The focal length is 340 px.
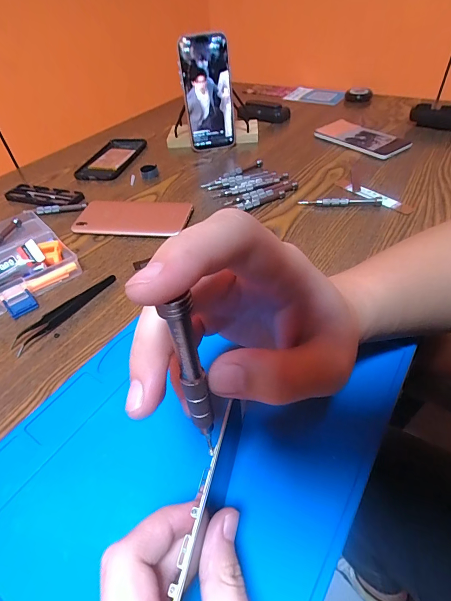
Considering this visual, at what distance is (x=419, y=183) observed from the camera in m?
0.470

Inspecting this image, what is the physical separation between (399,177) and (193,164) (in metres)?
0.325

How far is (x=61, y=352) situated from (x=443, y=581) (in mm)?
496

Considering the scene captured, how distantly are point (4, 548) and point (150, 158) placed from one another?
57.9 centimetres

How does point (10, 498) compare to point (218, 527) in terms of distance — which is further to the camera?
point (10, 498)

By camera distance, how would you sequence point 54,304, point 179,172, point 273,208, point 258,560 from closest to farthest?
point 258,560
point 54,304
point 273,208
point 179,172

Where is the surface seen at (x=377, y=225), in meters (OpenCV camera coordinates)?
(0.185, -0.091, 0.409)

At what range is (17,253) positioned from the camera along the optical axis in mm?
376

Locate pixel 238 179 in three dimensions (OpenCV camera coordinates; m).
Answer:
(0.019, -0.183, 0.506)

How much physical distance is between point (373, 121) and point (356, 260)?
431 millimetres

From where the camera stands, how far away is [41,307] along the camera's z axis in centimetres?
35.3

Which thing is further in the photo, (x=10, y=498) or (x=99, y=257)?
(x=99, y=257)

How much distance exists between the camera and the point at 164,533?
0.490ft

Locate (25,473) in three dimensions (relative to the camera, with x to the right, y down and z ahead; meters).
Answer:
(-0.140, 0.121, 0.235)

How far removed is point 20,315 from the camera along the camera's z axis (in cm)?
34.5

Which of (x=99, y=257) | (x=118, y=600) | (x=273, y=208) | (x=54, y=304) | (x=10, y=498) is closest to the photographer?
(x=118, y=600)

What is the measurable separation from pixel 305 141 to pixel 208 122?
0.178m

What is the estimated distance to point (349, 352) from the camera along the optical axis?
0.160 m

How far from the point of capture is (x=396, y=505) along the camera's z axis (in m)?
0.432

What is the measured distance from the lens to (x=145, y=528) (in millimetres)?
147

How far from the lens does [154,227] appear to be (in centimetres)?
43.5

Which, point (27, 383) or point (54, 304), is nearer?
point (27, 383)

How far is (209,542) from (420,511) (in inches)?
15.47
